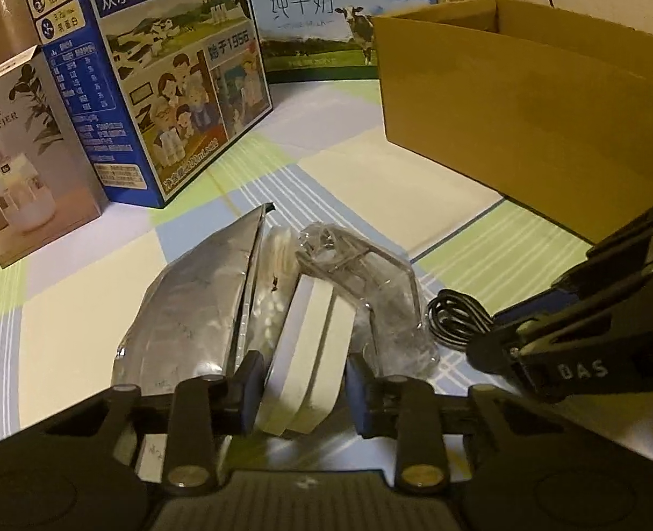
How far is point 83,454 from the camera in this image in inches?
2.26

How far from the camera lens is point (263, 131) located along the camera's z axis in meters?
0.452

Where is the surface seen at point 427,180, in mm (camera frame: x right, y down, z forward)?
(87, -73, 336)

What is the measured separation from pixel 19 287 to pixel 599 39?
2.131 feet

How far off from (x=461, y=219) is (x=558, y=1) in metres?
0.796

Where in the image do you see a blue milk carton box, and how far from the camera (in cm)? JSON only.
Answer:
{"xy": [151, 57], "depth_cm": 29.6}

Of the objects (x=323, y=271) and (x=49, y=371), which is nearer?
(x=323, y=271)

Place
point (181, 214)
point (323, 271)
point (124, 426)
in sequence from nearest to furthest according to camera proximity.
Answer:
point (124, 426) → point (323, 271) → point (181, 214)

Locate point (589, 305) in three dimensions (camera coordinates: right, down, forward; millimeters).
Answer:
(95, 14, 122)

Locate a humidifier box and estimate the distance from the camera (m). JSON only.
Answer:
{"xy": [5, 165], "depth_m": 0.280}

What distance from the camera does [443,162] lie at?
0.346m

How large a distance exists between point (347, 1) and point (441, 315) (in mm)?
458

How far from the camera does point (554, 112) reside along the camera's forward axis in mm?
223

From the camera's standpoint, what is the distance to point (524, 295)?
23.3 cm

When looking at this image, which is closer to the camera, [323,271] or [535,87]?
[323,271]

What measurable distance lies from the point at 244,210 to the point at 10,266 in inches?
10.68

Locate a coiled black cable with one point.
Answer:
(456,315)

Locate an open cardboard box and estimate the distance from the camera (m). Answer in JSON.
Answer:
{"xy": [548, 101], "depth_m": 0.221}

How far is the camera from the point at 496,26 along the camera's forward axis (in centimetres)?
39.9

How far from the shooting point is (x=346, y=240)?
208 millimetres

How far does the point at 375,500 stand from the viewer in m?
0.055

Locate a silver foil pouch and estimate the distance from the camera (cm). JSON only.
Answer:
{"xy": [193, 321], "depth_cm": 18.5}
